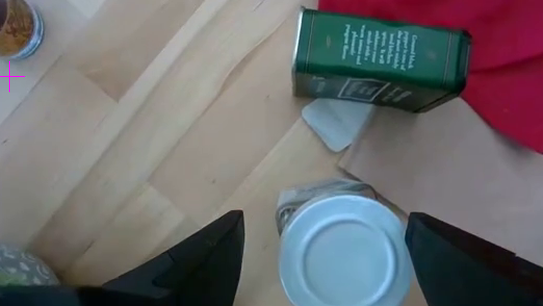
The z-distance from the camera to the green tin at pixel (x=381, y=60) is 15.8 cm.
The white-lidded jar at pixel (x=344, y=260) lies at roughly 10.4 cm from the camera.
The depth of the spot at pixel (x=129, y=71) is 22.7 cm.
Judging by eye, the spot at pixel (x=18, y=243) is 22.9 cm from the camera.
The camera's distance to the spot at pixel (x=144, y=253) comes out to 22.3 cm.
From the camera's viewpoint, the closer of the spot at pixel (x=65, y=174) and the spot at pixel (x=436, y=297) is the spot at pixel (x=436, y=297).
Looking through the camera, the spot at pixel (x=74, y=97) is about 22.9 cm away.
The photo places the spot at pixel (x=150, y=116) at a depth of 22.5 cm.
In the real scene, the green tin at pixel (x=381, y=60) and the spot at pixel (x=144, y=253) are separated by 18.7 cm, point to point.
